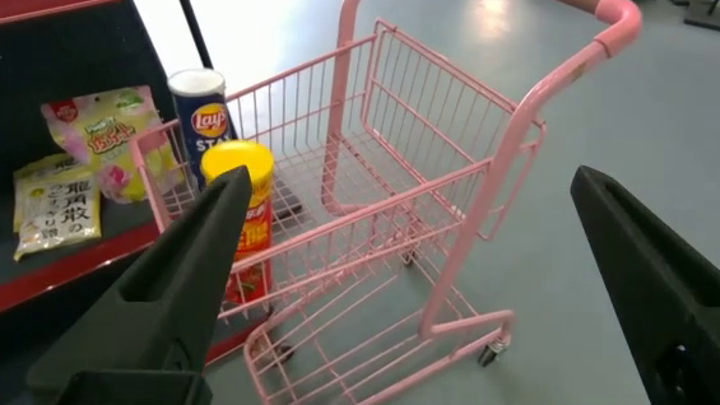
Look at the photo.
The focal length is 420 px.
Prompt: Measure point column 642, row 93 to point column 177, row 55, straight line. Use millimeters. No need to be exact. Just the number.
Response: 2327

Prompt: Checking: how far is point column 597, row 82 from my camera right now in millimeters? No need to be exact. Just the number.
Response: 2058

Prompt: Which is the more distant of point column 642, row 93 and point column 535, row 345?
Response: point column 642, row 93

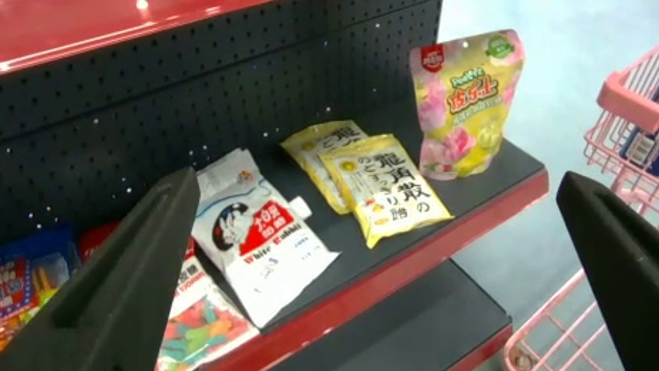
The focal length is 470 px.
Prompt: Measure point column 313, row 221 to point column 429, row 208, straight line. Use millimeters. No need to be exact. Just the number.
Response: 163

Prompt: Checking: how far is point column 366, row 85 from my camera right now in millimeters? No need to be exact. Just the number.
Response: 824

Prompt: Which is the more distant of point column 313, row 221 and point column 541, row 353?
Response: point column 541, row 353

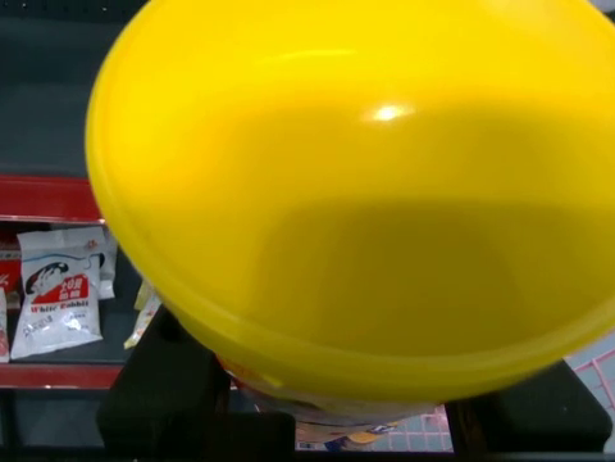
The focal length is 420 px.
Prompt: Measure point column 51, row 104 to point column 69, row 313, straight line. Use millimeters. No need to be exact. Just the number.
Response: 395

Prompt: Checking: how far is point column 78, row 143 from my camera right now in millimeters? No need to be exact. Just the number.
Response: 373

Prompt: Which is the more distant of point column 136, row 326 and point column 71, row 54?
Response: point column 136, row 326

